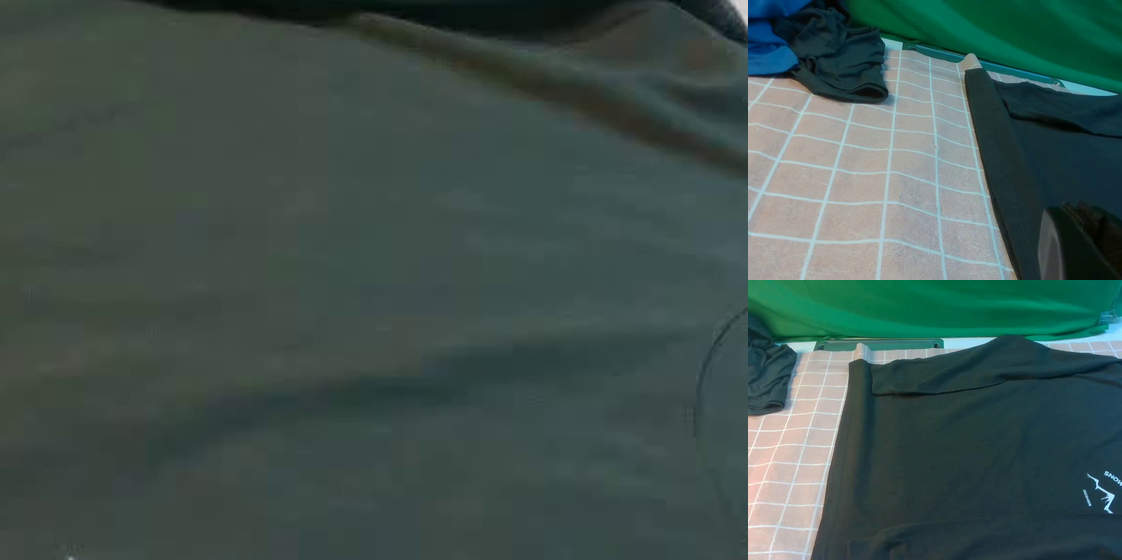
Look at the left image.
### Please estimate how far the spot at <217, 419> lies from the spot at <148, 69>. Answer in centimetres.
~15.0 cm

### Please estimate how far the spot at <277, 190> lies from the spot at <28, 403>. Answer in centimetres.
~11.0 cm

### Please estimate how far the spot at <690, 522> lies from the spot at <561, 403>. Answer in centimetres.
~4.3 cm

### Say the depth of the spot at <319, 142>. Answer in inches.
Maybe 18.7 in.

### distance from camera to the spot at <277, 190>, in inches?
The camera is 17.7 in from the spot at <277, 190>.

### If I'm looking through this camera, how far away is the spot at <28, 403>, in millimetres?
365 mm.

